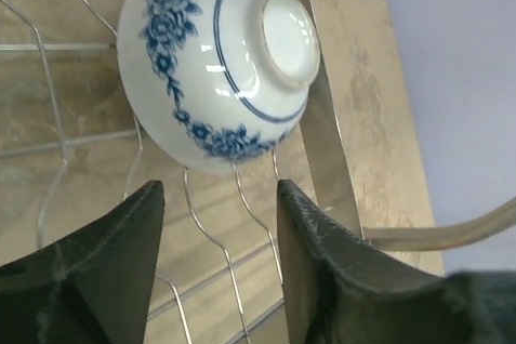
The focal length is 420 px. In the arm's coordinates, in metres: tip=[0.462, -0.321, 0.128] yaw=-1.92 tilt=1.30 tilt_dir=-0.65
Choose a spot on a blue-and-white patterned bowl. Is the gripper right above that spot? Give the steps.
Blue-and-white patterned bowl: at (220, 47)
Where the gripper would land: (73, 212)
Gap right in the picture ≈ 0.008 m
Gap up in the picture ≈ 0.063 m
Picture right, in the arm's axes = (cos(yaw), sin(yaw)) = (cos(-1.92), sin(-1.92)) = (-0.342, -0.940)
Picture up, in the arm's axes = (-sin(yaw), cos(yaw)) = (0.940, -0.342)
Move = gap right · picture right + gap up · picture up = 0.008 · (-0.342, -0.940) + 0.063 · (0.940, -0.342) = (0.056, -0.029) m
Goal = tip + move = (0.462, -0.321) + (0.056, -0.029) = (0.518, -0.350) m
Distance to move = √(0.056² + (-0.029)²) = 0.063 m
Lined up (within 0.02 m)? 0.063 ≥ 0.02, so no
